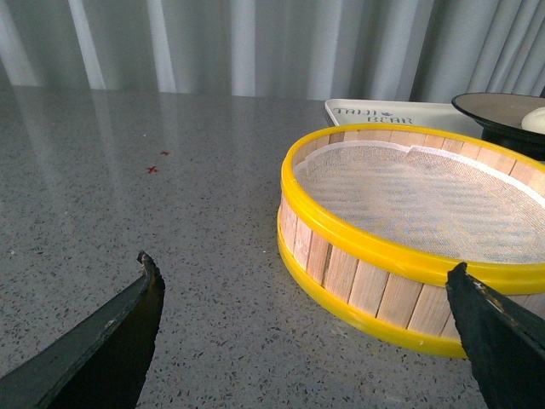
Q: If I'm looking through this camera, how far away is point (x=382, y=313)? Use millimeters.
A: 199
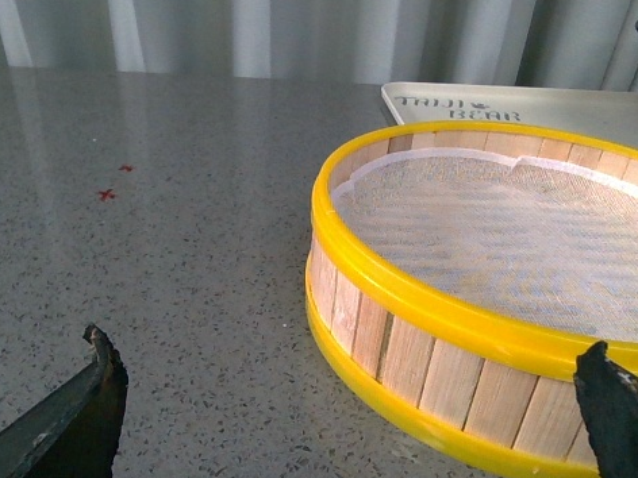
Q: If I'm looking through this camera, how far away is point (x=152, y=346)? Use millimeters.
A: 252
